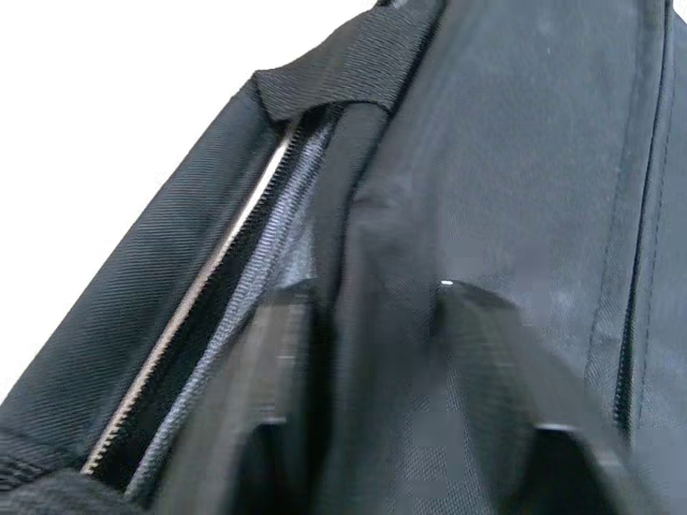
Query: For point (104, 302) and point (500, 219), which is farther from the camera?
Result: Point (500, 219).
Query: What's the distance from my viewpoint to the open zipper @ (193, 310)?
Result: Around 84 millimeters.
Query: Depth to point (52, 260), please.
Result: Around 93 millimeters.
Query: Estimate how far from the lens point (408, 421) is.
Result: Around 89 millimeters.
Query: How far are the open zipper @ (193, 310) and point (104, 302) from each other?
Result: Around 16 millimeters.
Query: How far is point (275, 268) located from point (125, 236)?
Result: Around 30 millimeters.
